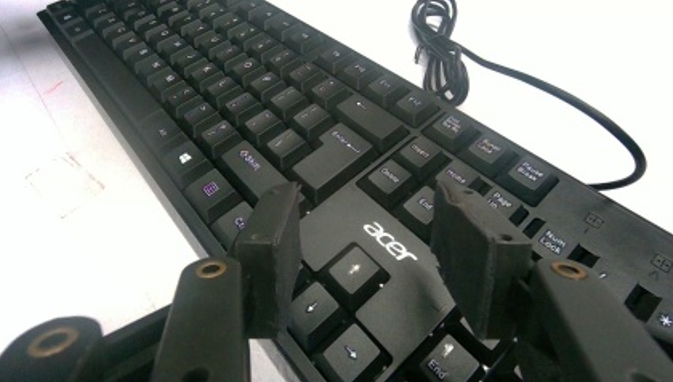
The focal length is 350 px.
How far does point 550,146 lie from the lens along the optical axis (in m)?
0.176

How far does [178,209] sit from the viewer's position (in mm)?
148

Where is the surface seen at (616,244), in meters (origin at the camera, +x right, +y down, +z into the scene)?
(0.100, 0.019, 0.123)

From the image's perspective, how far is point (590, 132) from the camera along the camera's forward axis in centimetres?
18.0

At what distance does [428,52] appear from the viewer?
0.725ft

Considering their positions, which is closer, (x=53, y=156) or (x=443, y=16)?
(x=53, y=156)

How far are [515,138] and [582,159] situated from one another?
0.032 m

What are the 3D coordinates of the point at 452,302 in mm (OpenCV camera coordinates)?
(39, 37, 116)

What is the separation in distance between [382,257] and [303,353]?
42 millimetres

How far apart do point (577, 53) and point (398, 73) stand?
117 mm

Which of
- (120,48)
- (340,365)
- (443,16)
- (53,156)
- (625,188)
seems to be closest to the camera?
(340,365)

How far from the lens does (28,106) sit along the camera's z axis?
0.219 metres

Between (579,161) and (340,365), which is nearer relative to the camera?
(340,365)

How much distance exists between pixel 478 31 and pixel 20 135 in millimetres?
299

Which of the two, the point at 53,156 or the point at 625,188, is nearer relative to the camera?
the point at 625,188

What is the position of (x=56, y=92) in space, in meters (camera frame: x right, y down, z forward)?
(-0.184, -0.065, 0.226)

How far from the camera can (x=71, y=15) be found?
25.0 centimetres

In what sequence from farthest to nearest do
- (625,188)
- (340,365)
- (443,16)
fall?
(443,16) > (625,188) > (340,365)

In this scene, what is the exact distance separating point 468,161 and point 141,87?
17.7 cm

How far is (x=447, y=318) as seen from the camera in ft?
0.374

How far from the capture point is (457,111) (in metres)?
0.164

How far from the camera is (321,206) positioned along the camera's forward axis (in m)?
0.141

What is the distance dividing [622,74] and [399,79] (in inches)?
5.62
